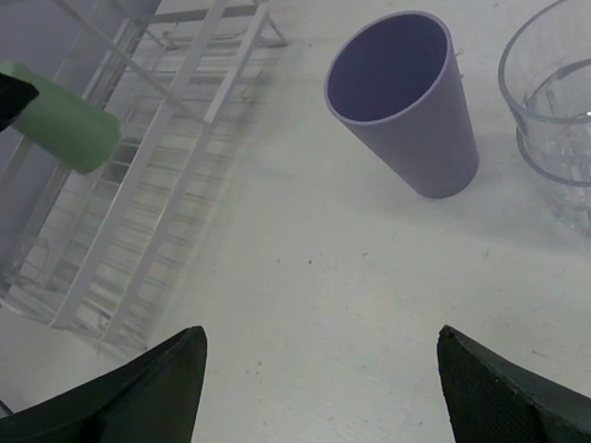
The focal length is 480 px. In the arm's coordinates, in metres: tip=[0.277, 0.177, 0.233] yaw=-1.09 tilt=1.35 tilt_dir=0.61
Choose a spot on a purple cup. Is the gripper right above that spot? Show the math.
Purple cup: pixel (394, 88)
Where the gripper would land: (488, 412)
Error right in the picture ≈ -0.019 m
Error up in the picture ≈ 0.228 m
Picture right, in the arm's axes = (cos(yaw), sin(yaw)) = (cos(-1.09), sin(-1.09)) = (0.462, -0.887)
Picture up, in the arm's axes = (-sin(yaw), cos(yaw)) = (0.887, 0.462)
Move = error right · picture right + error up · picture up = -0.019 · (0.462, -0.887) + 0.228 · (0.887, 0.462) = (0.193, 0.122) m
New position = tip + move = (0.277, 0.177) + (0.193, 0.122) = (0.470, 0.299) m
Distance to move = √(0.193² + 0.122²) = 0.228 m
Lined up (within 0.02 m)? 0.228 ≥ 0.02, so no
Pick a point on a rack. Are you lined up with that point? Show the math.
Rack: pixel (113, 226)
Where the gripper would land: (488, 412)
Error right in the picture ≈ -0.290 m
Error up in the picture ≈ 0.174 m
Picture right, in the arm's axes = (cos(yaw), sin(yaw)) = (cos(-1.09), sin(-1.09)) = (0.462, -0.887)
Picture up, in the arm's axes = (-sin(yaw), cos(yaw)) = (0.887, 0.462)
Move = error right · picture right + error up · picture up = -0.290 · (0.462, -0.887) + 0.174 · (0.887, 0.462) = (0.020, 0.338) m
New position = tip + move = (0.277, 0.177) + (0.020, 0.338) = (0.297, 0.515) m
Distance to move = √(0.020² + 0.338²) = 0.339 m
Lined up (within 0.02 m)? 0.339 ≥ 0.02, so no
